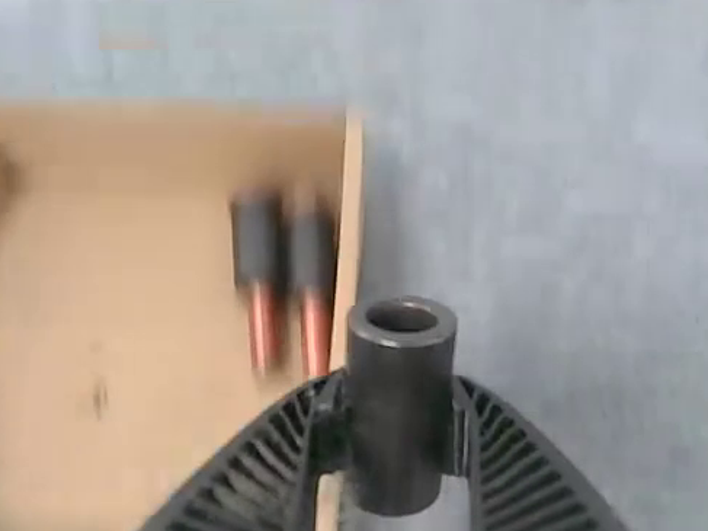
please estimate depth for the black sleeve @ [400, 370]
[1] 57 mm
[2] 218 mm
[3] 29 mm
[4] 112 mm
4
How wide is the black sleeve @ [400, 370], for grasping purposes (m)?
0.019 m
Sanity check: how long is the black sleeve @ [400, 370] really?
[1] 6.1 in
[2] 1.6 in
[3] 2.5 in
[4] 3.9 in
2
